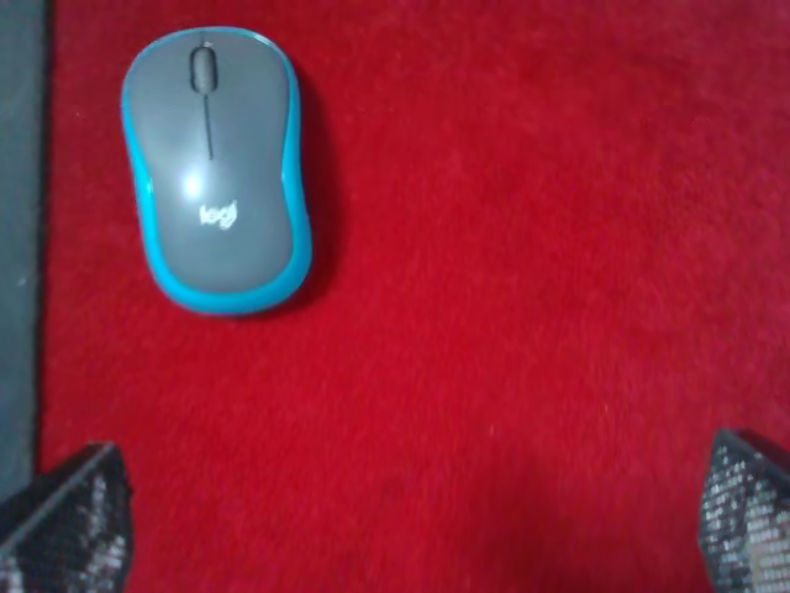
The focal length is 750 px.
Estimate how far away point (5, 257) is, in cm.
25.3
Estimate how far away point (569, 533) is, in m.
0.284
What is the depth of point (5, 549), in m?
0.088
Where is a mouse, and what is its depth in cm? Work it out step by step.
Location: (216, 172)
Edges: (204, 28), (227, 314)
Size in pixels = sqrt((227 - 204)^2 + (314 - 28)^2) = 287 px
Real size ≈ 9.4 cm
Depth = focal length * real size / size in pixels = 750 * 9.4 / 287 = 24.6 cm
